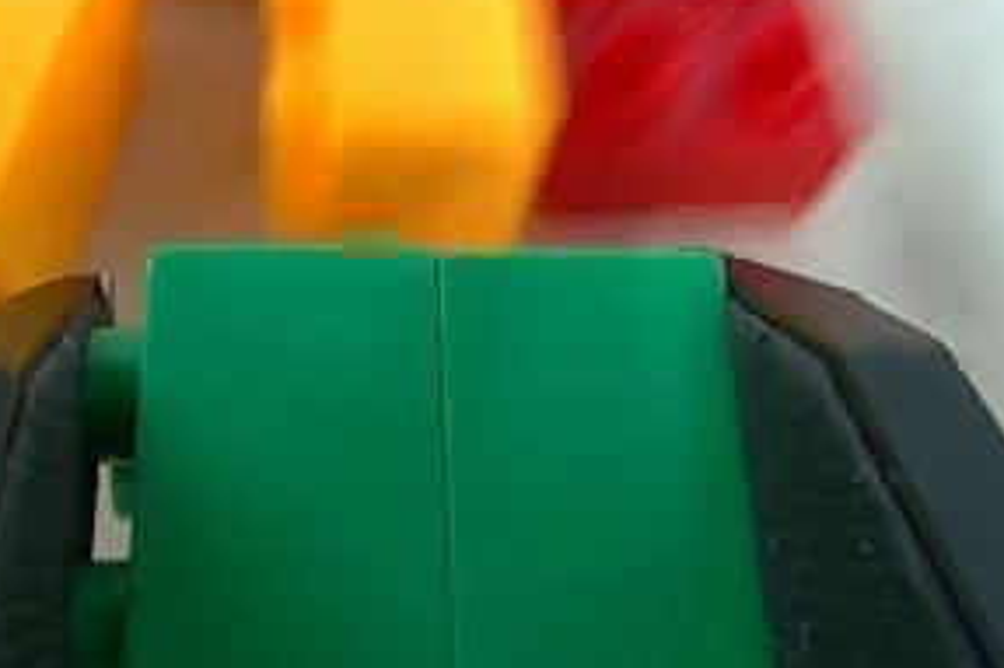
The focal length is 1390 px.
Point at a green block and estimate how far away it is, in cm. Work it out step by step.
Location: (603, 519)
Edge pixels: (453, 513), (746, 500)
Apparent size = √((746 - 453)² + (513 - 500)²) = 293 px
Physical size ≈ 1.8 cm
Distance = focal length · physical size / apparent size = 1390 · 1.8 / 293 = 8.5 cm
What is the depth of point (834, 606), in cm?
7.1
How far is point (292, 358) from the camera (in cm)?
8.6
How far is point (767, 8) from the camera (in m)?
0.141
